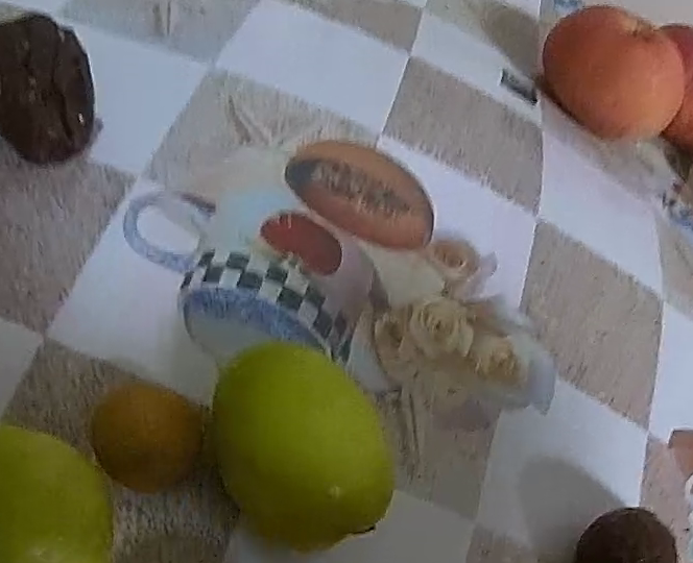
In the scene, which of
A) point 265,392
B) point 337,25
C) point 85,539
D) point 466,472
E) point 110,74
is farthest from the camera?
point 337,25

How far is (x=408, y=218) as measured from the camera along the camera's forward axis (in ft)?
0.74

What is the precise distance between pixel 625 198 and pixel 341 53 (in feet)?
0.47

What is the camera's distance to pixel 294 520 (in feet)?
0.44

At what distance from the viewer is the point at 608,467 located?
0.684 feet

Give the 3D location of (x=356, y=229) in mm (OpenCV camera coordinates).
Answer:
(4, -17, 215)

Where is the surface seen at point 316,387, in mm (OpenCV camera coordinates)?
(-7, 24, 143)

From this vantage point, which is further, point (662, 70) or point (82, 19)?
point (662, 70)

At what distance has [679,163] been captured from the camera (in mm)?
351

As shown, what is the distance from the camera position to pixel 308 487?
0.435 ft

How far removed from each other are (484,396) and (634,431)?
0.225 ft

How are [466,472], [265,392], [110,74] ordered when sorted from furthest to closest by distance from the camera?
1. [110,74]
2. [466,472]
3. [265,392]

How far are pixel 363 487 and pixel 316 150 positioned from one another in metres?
0.13

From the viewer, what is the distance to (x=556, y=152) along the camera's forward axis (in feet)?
0.92

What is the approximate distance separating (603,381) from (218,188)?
0.15 m

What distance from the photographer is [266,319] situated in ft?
0.61

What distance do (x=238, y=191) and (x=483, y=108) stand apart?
128mm

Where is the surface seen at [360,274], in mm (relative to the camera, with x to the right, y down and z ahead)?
(5, -2, 207)

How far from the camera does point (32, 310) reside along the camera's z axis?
162mm

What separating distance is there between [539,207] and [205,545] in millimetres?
183

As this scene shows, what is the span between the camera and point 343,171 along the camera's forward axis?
22.6cm

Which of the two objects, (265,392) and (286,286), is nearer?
(265,392)

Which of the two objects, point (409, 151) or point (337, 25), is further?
point (337, 25)
